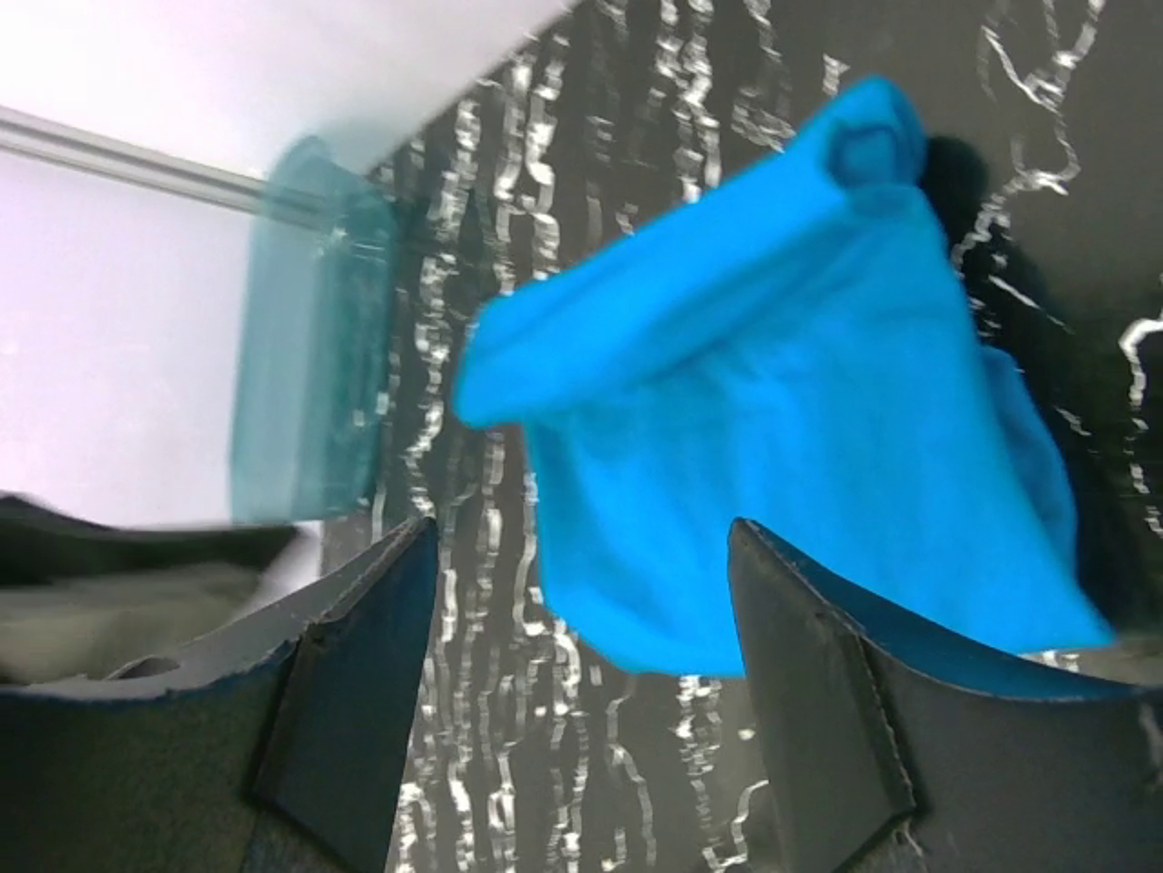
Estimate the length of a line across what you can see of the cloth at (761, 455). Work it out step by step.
True span: about 20.2 cm
Edge pixels: (540, 548), (1002, 354)
Span in the image = sqrt((1002 - 540)^2 + (548 - 354)^2) = 501 px
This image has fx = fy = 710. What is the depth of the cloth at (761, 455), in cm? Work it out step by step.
Distance from the camera = focal length * true span / span in the image = 710 * 20.2 / 501 = 28.6 cm
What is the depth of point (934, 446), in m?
0.215
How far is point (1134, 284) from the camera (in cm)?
20.8
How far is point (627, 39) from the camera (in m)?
0.405
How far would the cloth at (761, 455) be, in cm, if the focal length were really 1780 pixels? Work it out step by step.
Distance from the camera = focal length * true span / span in the image = 1780 * 20.2 / 501 = 71.8 cm
